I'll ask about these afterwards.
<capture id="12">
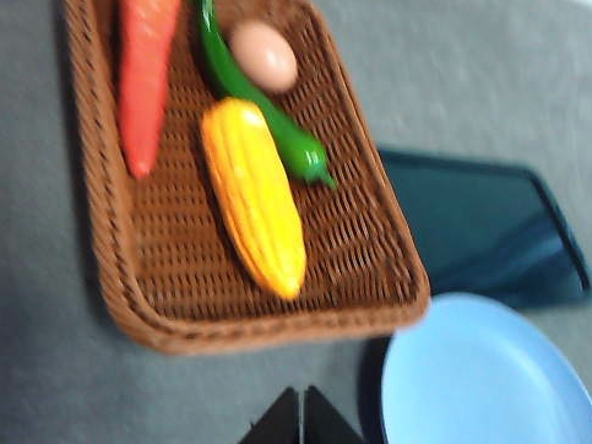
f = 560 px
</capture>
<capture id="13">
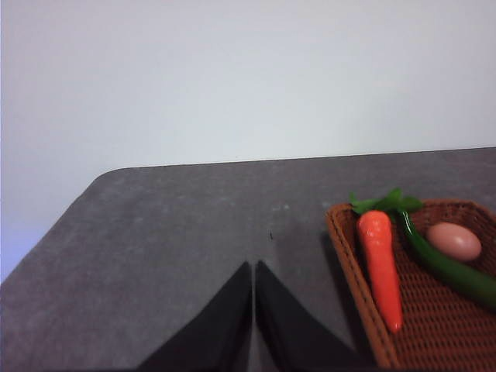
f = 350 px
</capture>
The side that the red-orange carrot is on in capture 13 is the right.
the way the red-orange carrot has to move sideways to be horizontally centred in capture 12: right.
